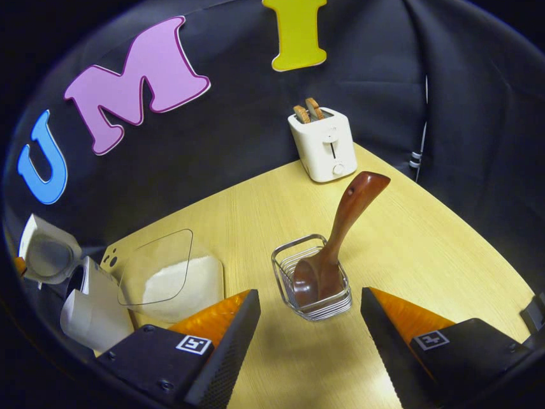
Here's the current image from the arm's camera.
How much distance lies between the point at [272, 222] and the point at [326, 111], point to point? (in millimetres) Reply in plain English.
The Euclidean distance from the point at [272, 222] to the point at [326, 111] measures 354 millimeters.
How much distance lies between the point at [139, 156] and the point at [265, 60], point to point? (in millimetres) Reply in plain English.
The Euclidean distance from the point at [139, 156] to the point at [265, 60] measures 426 millimeters.
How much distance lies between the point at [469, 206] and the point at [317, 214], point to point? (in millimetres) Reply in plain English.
The Euclidean distance from the point at [469, 206] to the point at [317, 214] measures 495 millimeters.
